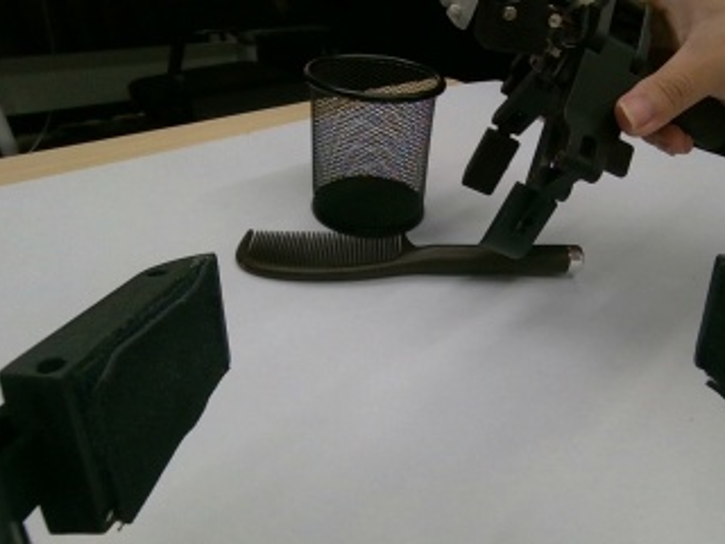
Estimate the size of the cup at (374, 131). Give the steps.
Real size ≈ 12.8 cm
Edge pixels: (374, 55), (374, 234)
Size in the image = 234 - 55 = 179 px
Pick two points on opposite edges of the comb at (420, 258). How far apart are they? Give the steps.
Real size ≈ 21.7 cm
Edge pixels: (236, 253), (580, 263)
Size in the image = sqrt((580 - 236)^2 + (263 - 253)^2) = 344 px
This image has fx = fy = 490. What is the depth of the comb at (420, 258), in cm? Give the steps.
Depth = focal length * real size / size in the image = 490 * 21.7 / 344 = 30.9 cm
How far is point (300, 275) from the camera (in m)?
0.296
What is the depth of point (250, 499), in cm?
18.8
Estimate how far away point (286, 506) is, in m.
0.187
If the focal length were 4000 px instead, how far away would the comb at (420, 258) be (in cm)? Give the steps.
Depth = focal length * real size / size in the image = 4000 * 21.7 / 344 = 252.3 cm
